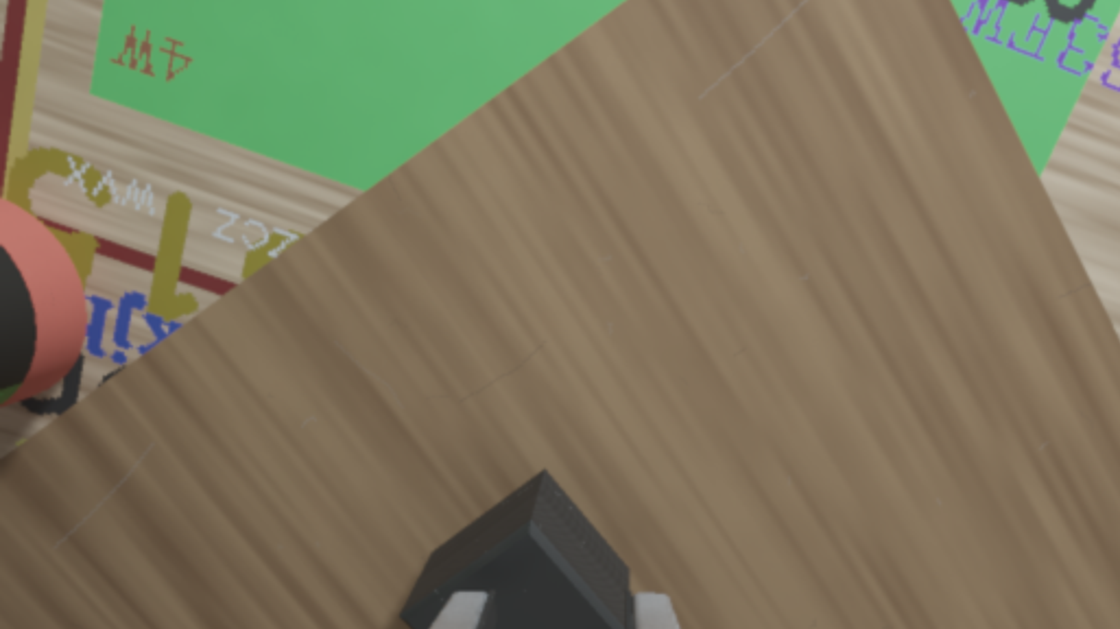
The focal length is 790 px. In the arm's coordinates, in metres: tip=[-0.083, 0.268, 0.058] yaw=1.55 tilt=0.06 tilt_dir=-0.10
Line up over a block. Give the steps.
Block: at (535, 592)
Spot straight below the gripper: (563, 586)
Gap right in the image ≈ -0.005 m
Gap up in the image ≈ -0.002 m
Image right, in the arm's axes = (cos(yaw), sin(yaw)) = (cos(1.55), sin(1.55)) = (0.021, 1.000)
Image up, in the arm's axes = (-sin(yaw), cos(yaw)) = (-1.000, 0.021)
Move = gap right * image right + gap up * image up = -0.005 * (0.021, 1.000) + (-0.002) * (-1.000, 0.021) = (0.002, -0.005) m
Target = tip + move = (-0.083, 0.268) + (0.002, -0.005) = (-0.081, 0.263) m
Distance to move = sqrt(0.002^2 + (-0.005)^2) = 0.005 m
Lined up before the move (within 0.02 m)? 0.005 < 0.02, so yes
